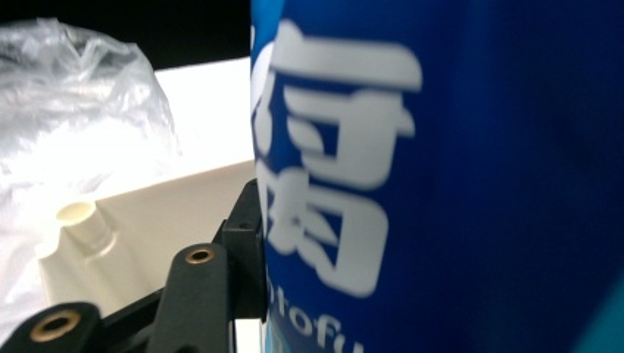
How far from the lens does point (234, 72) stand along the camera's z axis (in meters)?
0.51

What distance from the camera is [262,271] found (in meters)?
0.08

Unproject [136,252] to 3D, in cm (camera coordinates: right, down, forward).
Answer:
(-10.3, 4.4, 18.7)

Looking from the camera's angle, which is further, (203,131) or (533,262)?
(203,131)

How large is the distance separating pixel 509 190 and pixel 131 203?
0.576 ft

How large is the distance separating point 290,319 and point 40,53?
0.40 meters

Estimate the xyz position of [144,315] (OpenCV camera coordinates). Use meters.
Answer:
(-0.036, 0.030, 0.070)

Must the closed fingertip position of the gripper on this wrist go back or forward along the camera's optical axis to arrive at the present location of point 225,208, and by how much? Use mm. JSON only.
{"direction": "forward", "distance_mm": 89}

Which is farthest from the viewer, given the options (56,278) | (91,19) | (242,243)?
(91,19)

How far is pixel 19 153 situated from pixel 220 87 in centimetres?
24.0

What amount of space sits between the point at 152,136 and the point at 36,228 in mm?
136

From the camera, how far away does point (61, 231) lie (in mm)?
144

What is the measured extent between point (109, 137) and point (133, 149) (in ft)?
0.13

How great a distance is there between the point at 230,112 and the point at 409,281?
38.5 centimetres

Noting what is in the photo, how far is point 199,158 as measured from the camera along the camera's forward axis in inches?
12.73

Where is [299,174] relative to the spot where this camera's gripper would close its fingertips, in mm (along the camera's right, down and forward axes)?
(-11, -9, -55)

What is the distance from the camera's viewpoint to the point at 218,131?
1.202ft

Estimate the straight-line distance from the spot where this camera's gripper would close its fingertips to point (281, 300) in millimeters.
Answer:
49

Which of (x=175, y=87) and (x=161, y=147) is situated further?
(x=175, y=87)

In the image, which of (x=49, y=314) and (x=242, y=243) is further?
(x=242, y=243)

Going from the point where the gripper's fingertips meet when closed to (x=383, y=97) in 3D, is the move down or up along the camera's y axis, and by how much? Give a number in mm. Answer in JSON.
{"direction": "up", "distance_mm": 20}

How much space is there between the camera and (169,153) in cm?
31.5

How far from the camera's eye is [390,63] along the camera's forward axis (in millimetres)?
45

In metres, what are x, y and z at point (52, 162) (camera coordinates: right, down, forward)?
(-0.246, -0.014, 0.301)

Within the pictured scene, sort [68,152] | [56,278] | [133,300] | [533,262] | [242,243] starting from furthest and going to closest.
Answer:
[68,152], [133,300], [56,278], [242,243], [533,262]

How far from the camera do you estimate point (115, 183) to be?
0.28m

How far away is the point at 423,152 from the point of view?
47mm
